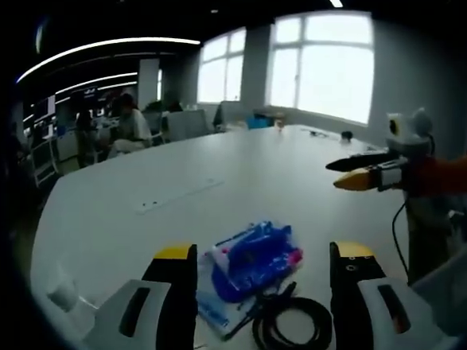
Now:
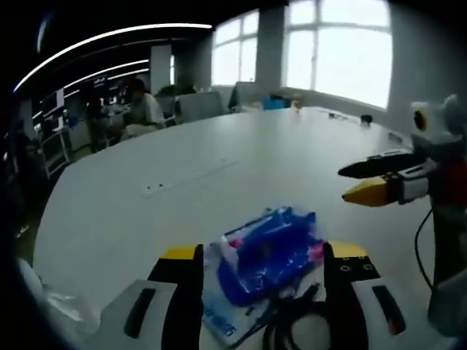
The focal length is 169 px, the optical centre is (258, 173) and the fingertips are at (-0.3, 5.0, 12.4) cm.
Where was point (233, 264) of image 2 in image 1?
[225, 267]
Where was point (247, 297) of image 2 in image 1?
[238, 294]
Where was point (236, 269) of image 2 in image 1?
[227, 271]
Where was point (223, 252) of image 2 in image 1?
[215, 259]
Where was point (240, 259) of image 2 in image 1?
[230, 263]
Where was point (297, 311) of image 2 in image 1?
[279, 306]
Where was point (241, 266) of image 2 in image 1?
[231, 268]
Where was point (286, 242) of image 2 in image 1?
[267, 250]
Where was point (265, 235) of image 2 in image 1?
[248, 244]
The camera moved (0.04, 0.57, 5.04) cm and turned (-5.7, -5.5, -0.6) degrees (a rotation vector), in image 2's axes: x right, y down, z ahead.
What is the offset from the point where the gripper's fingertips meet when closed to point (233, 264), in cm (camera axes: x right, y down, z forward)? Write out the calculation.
In image 1: (225, 267)
Lens distortion: too large to triangulate
Depth by eye ≈ 19.0 cm
Right of the camera ≈ -3.1 cm
Down from the camera ≈ 11.4 cm
Offset = (right, down, depth) - fingertips = (-3.1, 11.4, 19.0) - (-0.3, 5.0, 12.4) = (-2.8, 6.4, 6.6) cm
Between the fingers? no
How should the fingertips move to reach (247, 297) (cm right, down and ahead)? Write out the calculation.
In image 1: (238, 294)
Lens distortion: too large to triangulate
Depth by eye ≈ 15.9 cm
Right of the camera ≈ -1.3 cm
Down from the camera ≈ 14.4 cm
Offset = (right, down, depth) - fingertips = (-1.3, 14.4, 15.9) - (-0.3, 5.0, 12.4) = (-1.0, 9.4, 3.5) cm
Between the fingers? no
